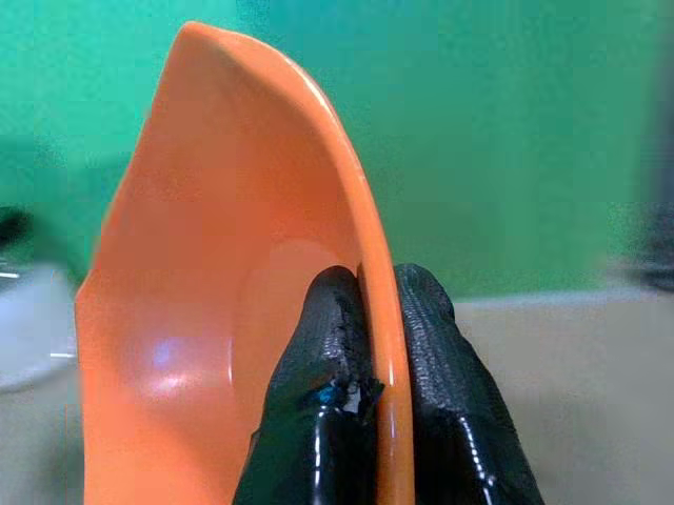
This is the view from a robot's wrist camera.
Q: What's the front-to-back distance from the point at (228, 59) to the orange bowl located at (212, 317), relative to the camera, in millimeters? Roughly is fine.
A: That's about 85 mm.
Q: Check whether the distance from the camera to the point at (556, 77) exceeds 500 mm. Write 1 for yes and 0 for no.
A: 0
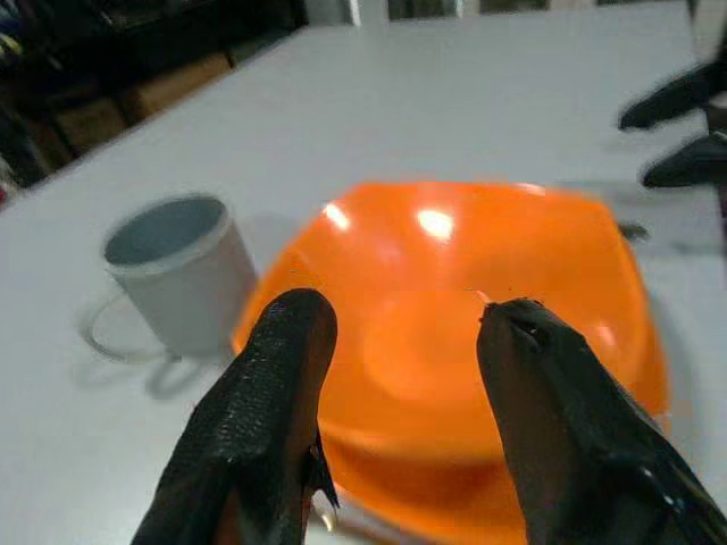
Q: What's the front-to-back distance from the point at (224, 383) to the point at (441, 295), relative to the camera, in millimeters? Roughly is fine.
A: That's about 216 mm.
Q: Check whether the distance from the camera to the bowl located at (477, 295) exceeds 200 mm. Write 1 for yes and 0 for no.
A: 1
